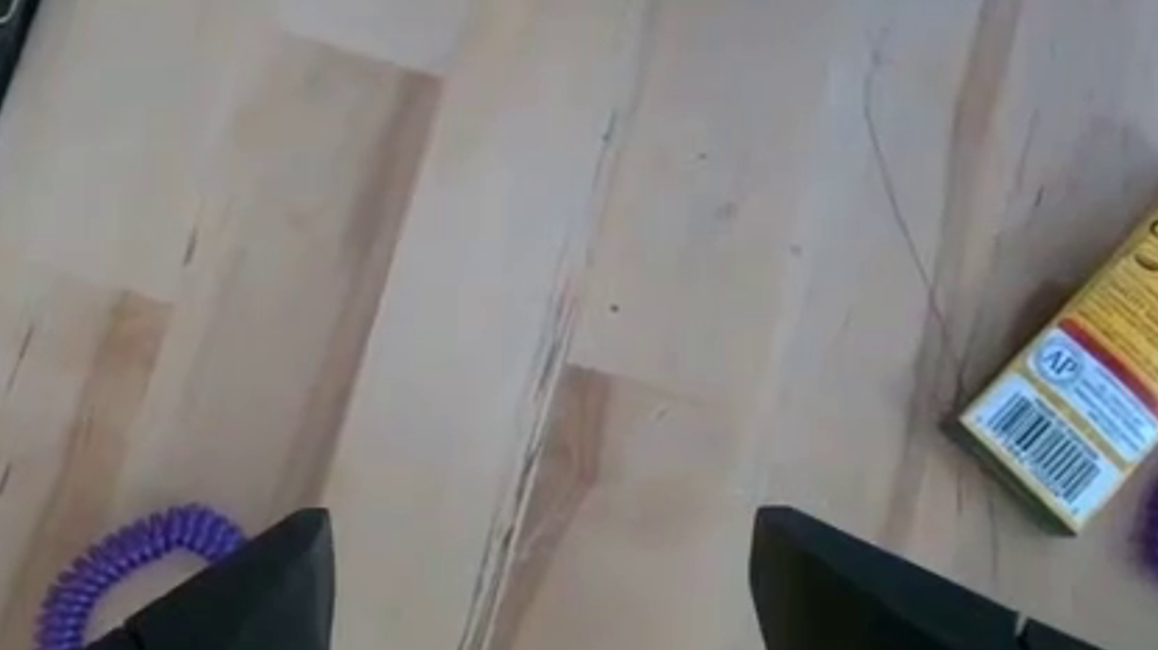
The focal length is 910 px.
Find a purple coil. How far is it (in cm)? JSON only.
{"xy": [193, 528], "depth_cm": 19.1}
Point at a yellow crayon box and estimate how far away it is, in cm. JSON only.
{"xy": [1067, 417], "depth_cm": 20.1}
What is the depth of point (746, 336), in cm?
21.1
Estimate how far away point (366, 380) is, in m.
0.203
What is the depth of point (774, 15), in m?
0.220
